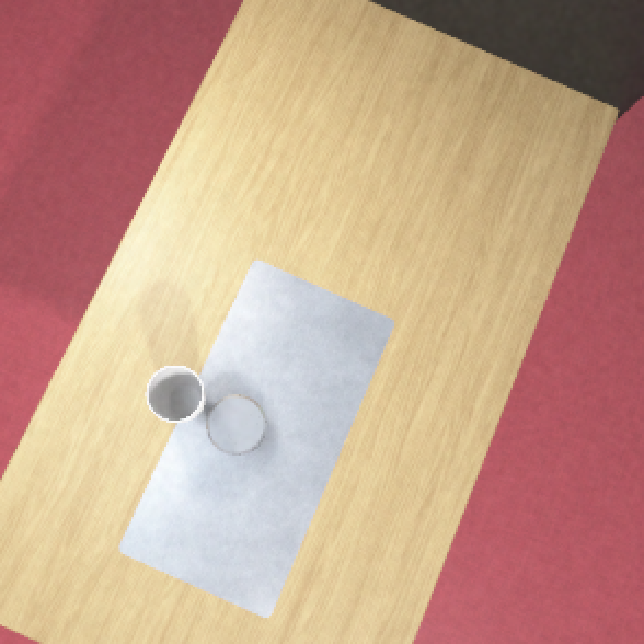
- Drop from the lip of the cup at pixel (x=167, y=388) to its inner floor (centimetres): 10.7
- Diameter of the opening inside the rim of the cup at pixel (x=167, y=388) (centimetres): 6.9
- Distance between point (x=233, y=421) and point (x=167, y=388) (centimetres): 10.6
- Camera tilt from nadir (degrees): 13
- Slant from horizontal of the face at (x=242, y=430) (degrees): 0
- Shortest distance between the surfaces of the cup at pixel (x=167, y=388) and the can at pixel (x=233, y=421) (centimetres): 1.0
